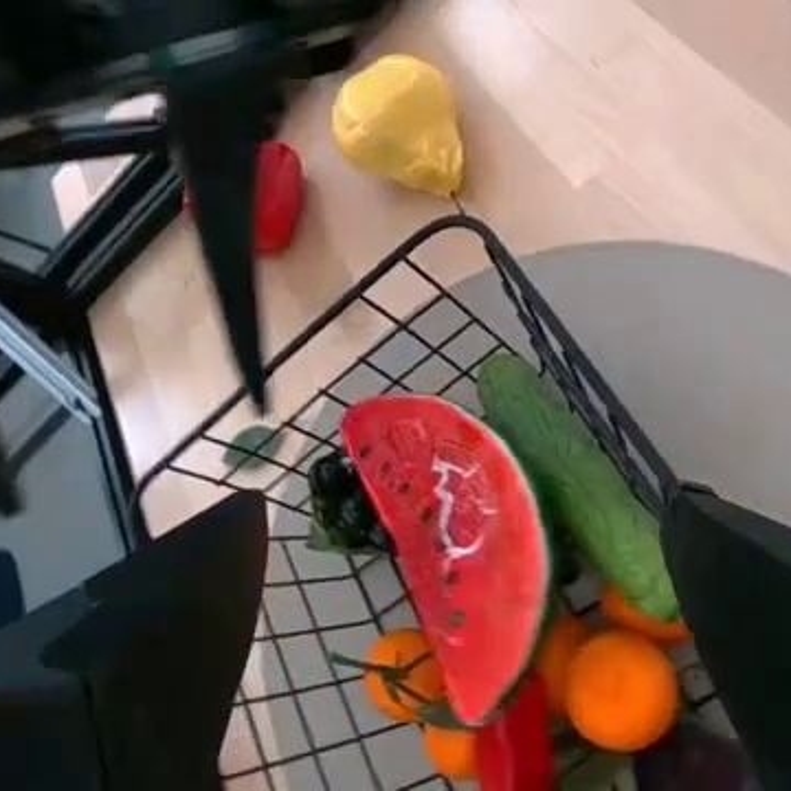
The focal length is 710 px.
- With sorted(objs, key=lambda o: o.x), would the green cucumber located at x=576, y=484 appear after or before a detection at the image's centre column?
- After
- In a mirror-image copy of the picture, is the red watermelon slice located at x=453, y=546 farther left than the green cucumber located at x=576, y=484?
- No
